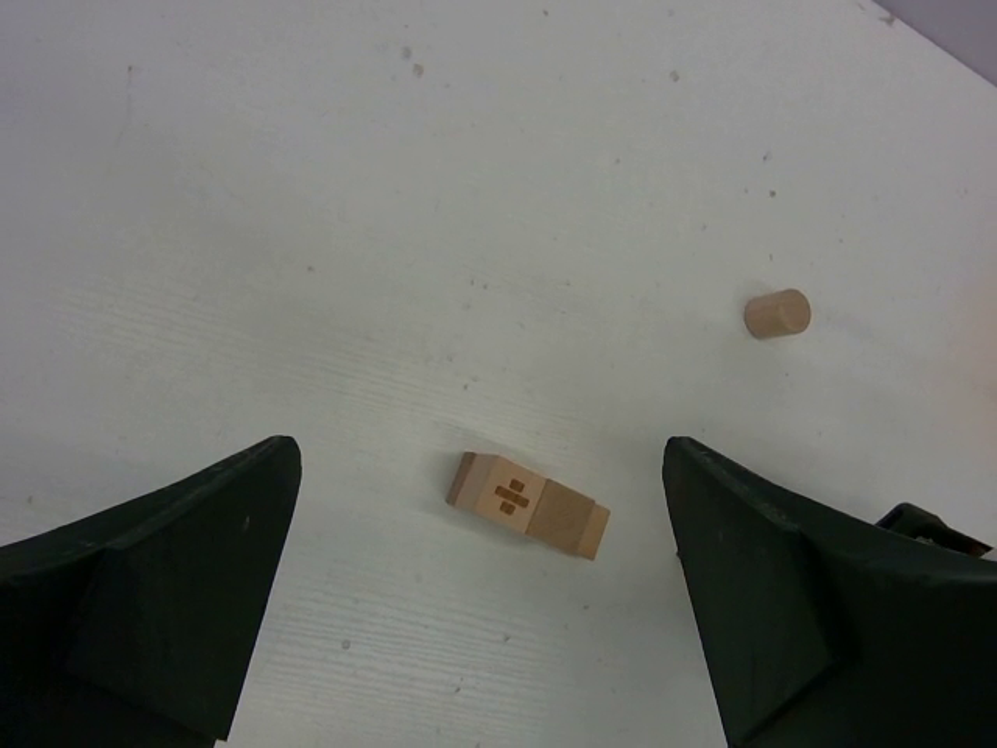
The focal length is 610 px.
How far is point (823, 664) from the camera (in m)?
0.076
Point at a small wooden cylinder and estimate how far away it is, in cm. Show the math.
Pixel: (773, 315)
Edge pixels: (774, 293), (780, 335)
Size in the image = sqrt((780 - 774)**2 + (335 - 293)**2) = 42 px
True size ~ 2.8 cm
Distance = focal length * true size / size in the image = 610 * 2.8 / 42 = 40.7 cm
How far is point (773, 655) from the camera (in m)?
0.090
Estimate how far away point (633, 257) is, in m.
0.386
